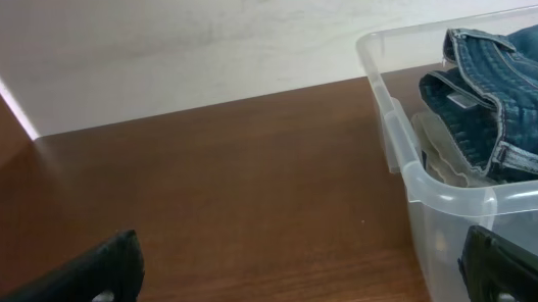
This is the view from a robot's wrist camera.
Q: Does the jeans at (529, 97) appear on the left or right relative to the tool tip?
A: Right.
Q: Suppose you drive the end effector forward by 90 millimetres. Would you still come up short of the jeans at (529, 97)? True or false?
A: True.
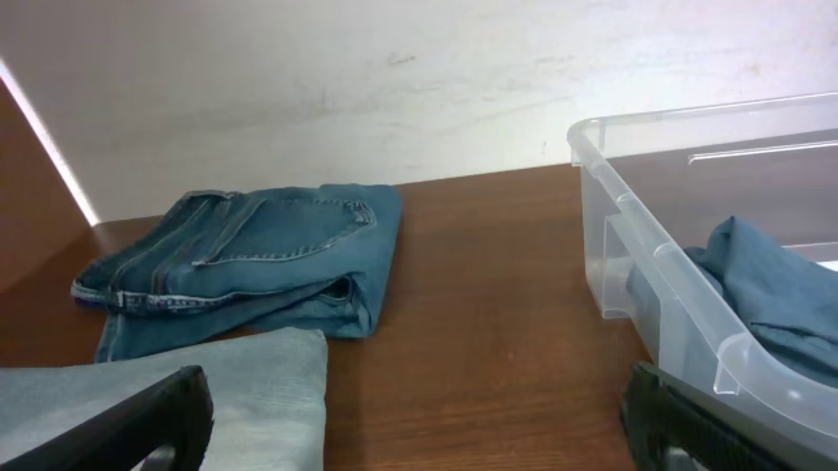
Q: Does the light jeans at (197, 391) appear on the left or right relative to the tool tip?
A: Left.
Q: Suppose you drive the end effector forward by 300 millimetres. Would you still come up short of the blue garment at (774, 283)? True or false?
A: False.
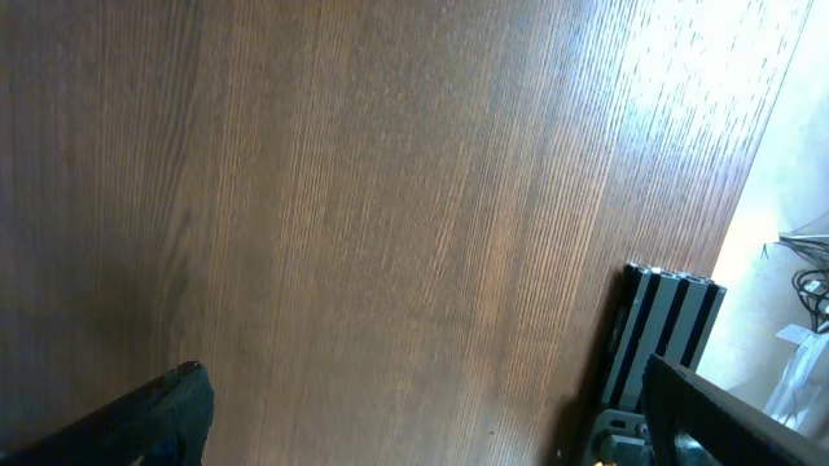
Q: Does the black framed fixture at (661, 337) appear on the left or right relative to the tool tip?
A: Right.
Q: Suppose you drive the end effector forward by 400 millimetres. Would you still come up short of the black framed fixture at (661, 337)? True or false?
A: False.
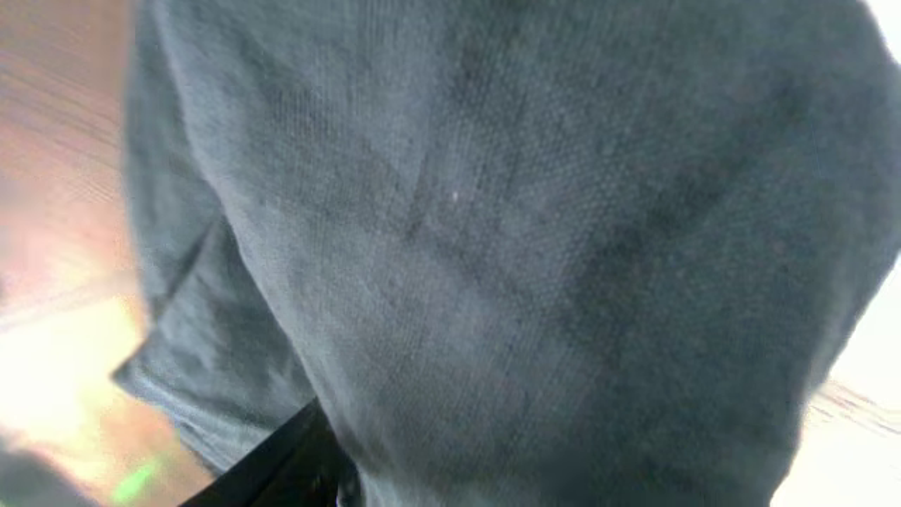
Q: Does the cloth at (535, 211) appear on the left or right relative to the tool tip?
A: Right.
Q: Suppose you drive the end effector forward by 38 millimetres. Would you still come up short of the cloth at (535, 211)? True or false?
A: False.
